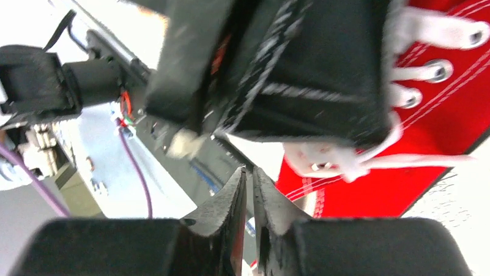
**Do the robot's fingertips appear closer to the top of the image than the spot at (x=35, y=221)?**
Yes.

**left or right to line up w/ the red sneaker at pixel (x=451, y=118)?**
Right.

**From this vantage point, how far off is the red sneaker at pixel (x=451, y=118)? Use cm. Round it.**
11 centimetres.

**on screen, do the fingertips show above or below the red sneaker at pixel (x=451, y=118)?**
Below.

